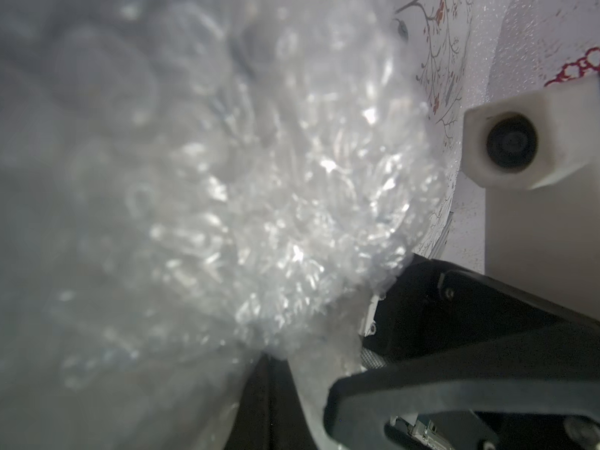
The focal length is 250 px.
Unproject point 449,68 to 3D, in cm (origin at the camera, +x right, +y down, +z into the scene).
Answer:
(14.0, -13.8, 24.6)

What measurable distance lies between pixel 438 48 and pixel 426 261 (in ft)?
0.557

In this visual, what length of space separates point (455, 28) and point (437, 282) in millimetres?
218

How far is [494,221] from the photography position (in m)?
0.118

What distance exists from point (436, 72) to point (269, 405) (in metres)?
0.253

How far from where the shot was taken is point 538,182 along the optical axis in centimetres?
8.9

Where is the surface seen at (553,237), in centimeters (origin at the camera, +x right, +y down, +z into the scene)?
(9.4, 0.4, 10.1)

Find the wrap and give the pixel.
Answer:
(264, 214)

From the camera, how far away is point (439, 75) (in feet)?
0.740

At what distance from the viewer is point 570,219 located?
9.5cm

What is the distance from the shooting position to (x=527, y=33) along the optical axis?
41.4 centimetres

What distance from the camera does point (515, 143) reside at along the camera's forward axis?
0.300 feet

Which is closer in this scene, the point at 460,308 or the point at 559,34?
the point at 460,308

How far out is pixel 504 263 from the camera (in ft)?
0.395

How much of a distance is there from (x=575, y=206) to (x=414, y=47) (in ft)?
0.439

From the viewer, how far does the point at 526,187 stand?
0.092m

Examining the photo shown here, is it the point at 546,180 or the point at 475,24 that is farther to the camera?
the point at 475,24

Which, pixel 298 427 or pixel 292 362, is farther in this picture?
pixel 292 362
